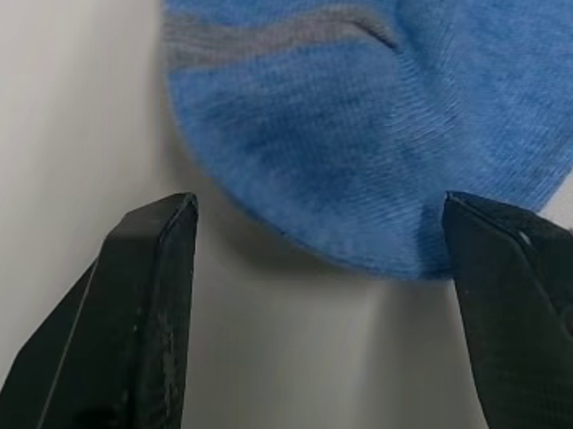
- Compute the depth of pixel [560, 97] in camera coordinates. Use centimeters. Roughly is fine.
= 11
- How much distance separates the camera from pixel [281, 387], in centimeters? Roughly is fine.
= 11
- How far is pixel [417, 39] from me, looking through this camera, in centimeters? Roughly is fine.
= 10
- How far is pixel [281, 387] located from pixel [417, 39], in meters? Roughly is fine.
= 0.06
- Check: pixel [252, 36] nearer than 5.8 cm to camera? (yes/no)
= no
